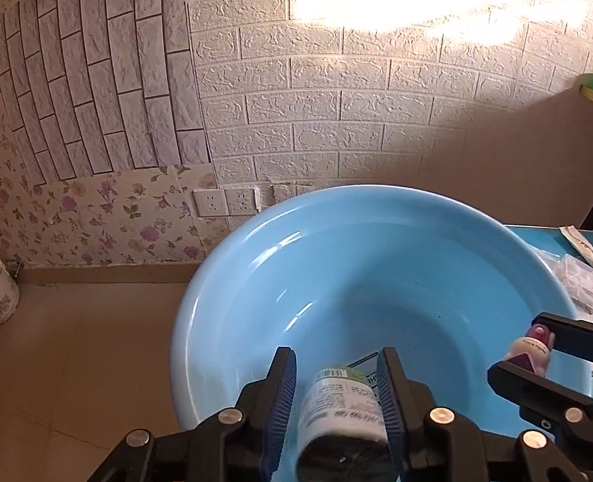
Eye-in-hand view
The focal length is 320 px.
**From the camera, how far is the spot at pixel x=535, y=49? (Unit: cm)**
44.8 centimeters or so.

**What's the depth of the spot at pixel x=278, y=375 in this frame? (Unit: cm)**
Maybe 9.8 centimeters.

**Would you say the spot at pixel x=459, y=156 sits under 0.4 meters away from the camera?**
Nope.

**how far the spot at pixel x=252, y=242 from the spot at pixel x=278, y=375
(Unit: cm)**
roughly 13.4 centimeters

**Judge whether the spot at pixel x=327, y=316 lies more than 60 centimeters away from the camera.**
Nope.

